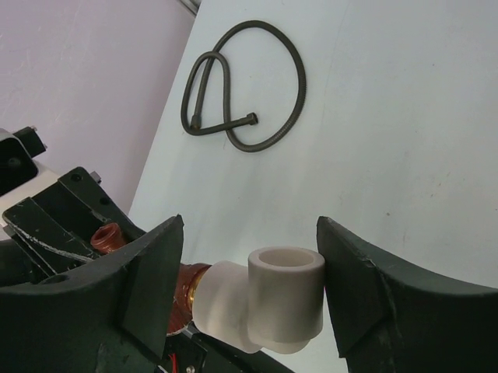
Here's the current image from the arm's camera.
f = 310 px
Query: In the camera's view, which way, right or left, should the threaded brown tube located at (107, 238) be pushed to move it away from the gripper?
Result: left
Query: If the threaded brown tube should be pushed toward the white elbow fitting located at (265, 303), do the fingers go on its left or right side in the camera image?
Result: left
